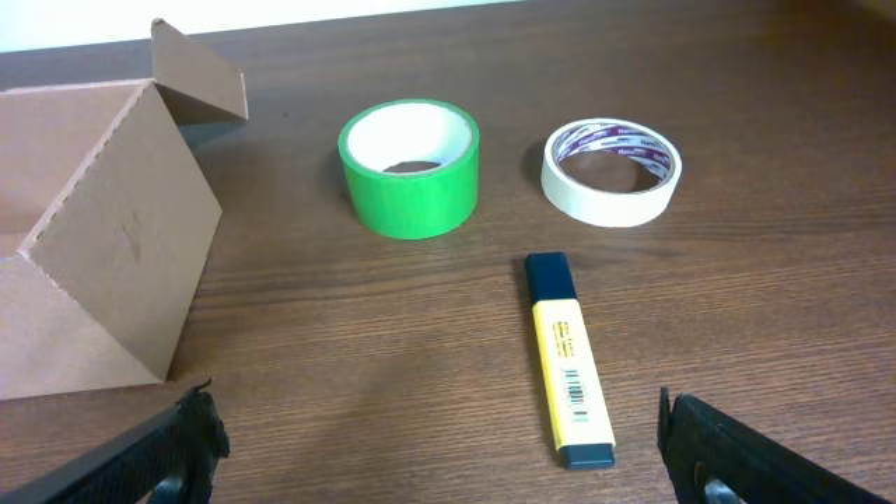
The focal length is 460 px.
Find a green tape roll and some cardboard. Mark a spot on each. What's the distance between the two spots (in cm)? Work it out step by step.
Green tape roll: at (412, 205), depth ≈ 27.7 cm
Cardboard: at (109, 210), depth ≈ 20.5 cm
Difference in the image plane ≈ 13.4 cm
Depth difference = 27.7 - 20.5 = 7.2 cm
Total distance = √(difference in the image plane² + depth difference²) = √(13.4² + 7.2²) = 15.2 cm
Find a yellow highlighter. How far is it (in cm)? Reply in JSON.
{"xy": [580, 419], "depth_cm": 20.2}
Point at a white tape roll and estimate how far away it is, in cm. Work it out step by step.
Location: (605, 209)
Opposite edges: (542, 172), (679, 172)
Span in pixels = 679 - 542 = 137 px
Actual span ≈ 8.7 cm
Distance = focal length × actual span / span in pixels = 460 × 8.7 / 137 = 29.2 cm
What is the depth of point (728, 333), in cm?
24.4
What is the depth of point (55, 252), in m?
0.173
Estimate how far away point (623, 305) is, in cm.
25.9
